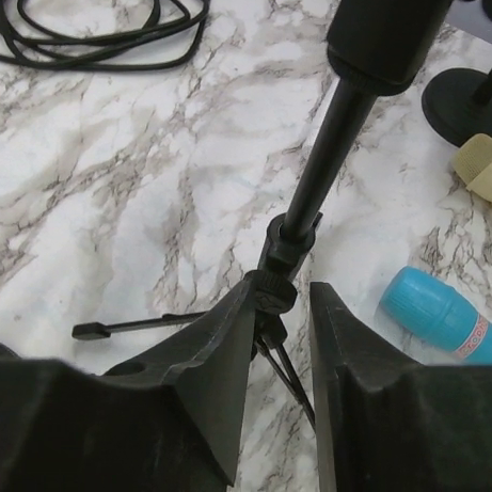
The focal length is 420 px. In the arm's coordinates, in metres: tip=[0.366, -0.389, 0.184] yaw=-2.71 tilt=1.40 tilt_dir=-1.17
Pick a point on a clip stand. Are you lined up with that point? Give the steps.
Clip stand: at (469, 102)
Where the gripper would land if lowered straight down: (282, 301)
Error right in the picture ≈ 0.203 m
Error up in the picture ≈ 0.281 m
Picture right, in the arm's axes = (cos(yaw), sin(yaw)) = (cos(-2.71), sin(-2.71)) = (-0.908, -0.418)
Picture up, in the arm's axes = (-sin(yaw), cos(yaw)) = (0.418, -0.908)
Move = error right × picture right + error up × picture up = 0.203 × (-0.908, -0.418) + 0.281 × (0.418, -0.908) = (-0.067, -0.340) m
Target = tip + move = (0.366, -0.389) + (-0.067, -0.340) = (0.299, -0.729) m
Distance to move = √((-0.067)² + (-0.340)²) = 0.347 m
Lined up (within 0.02 m)? 0.347 ≥ 0.02, so no
